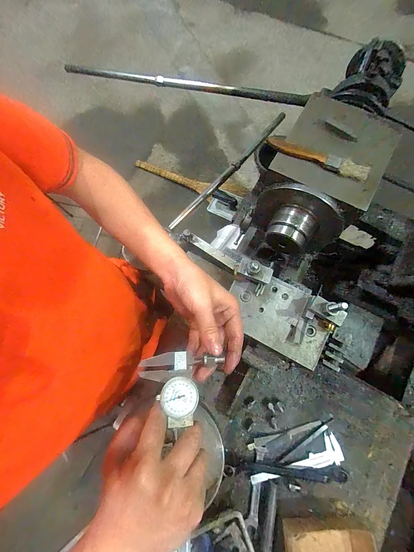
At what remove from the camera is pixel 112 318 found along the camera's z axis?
0.30 meters

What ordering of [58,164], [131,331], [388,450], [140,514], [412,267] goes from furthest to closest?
[388,450]
[412,267]
[131,331]
[58,164]
[140,514]

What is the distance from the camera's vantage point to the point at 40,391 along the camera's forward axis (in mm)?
199

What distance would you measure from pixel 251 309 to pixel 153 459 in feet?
0.86

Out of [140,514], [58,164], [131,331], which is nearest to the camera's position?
[140,514]

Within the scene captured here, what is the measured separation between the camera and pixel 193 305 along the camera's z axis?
252mm

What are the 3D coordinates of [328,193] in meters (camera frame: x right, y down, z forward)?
(0.176, -0.120, 0.340)

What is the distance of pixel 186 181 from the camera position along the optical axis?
1508 millimetres

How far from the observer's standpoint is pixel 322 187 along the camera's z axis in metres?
0.34

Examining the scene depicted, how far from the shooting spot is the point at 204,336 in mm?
250

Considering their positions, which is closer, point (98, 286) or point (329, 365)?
point (98, 286)

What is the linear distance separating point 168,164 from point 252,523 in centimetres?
175.6

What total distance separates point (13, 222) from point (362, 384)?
69.1 cm

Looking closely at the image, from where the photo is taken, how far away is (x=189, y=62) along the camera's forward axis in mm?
2151

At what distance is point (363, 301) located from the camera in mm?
589

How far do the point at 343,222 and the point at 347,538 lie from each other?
24.50 inches

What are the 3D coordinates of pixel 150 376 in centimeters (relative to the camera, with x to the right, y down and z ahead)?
(-6.0, 10.7, 24.9)

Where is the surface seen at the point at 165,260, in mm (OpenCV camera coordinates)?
(-50, -19, 285)

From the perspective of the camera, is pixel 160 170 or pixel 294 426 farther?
pixel 160 170

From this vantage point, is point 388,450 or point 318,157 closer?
point 318,157

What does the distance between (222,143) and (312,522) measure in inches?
73.48

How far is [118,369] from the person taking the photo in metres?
0.30

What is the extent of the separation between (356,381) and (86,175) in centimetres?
67.3
